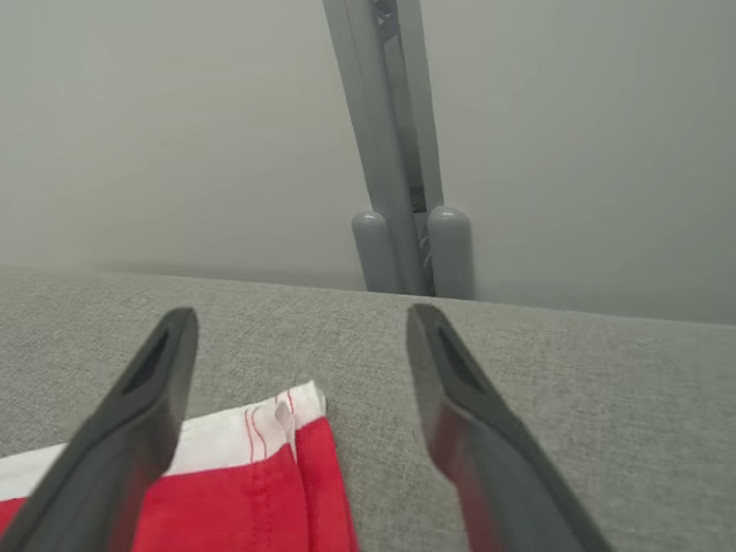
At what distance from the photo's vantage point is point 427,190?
20.01 inches

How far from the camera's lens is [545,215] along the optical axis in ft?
1.574

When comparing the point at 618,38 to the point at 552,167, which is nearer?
the point at 618,38

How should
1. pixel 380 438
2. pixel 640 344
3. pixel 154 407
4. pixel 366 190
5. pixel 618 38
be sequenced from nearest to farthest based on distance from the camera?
pixel 154 407, pixel 380 438, pixel 640 344, pixel 618 38, pixel 366 190

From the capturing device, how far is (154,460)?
7.8cm

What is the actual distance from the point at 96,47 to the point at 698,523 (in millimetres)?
600

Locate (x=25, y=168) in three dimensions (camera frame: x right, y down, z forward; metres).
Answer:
(-0.494, -0.156, 0.694)

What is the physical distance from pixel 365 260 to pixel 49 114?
0.437 m

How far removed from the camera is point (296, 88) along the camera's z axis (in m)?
0.467

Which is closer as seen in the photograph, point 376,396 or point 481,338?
point 376,396

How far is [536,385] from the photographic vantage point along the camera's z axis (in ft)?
0.623

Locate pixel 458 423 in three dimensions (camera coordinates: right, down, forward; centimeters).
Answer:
(1.3, 2.2, 8.2)

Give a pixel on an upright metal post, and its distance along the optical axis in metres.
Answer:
[396, 171], 0.503 metres

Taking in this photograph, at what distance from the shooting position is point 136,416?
0.247ft

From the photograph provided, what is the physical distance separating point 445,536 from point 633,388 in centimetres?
8.3

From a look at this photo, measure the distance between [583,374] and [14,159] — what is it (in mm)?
797

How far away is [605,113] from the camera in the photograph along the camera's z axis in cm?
40.5

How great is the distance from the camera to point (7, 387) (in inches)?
9.00
